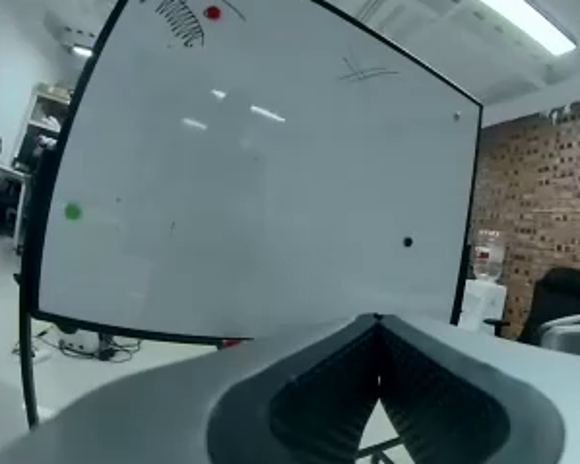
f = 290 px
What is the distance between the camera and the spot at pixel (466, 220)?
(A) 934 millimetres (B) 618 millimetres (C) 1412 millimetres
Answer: A
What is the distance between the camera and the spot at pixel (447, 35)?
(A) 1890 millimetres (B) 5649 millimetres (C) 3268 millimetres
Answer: A
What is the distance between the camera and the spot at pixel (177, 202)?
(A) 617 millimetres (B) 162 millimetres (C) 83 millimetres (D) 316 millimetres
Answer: A
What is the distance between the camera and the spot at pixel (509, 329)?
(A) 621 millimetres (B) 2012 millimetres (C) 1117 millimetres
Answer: B
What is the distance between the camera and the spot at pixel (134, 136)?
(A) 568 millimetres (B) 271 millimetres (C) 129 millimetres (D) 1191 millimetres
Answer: A
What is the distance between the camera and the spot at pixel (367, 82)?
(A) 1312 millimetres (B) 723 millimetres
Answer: B
